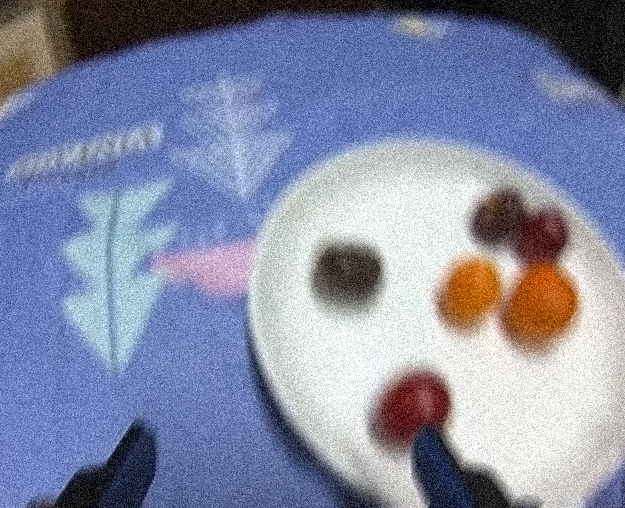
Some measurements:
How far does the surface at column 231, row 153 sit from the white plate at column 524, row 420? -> 30 centimetres
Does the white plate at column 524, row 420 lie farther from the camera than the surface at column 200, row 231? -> no
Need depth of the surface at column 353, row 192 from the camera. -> 28 centimetres
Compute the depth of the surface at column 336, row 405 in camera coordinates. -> 20 centimetres
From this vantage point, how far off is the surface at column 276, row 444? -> 20 centimetres
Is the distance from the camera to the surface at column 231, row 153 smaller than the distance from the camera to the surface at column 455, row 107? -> yes
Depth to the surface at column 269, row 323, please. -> 21 centimetres
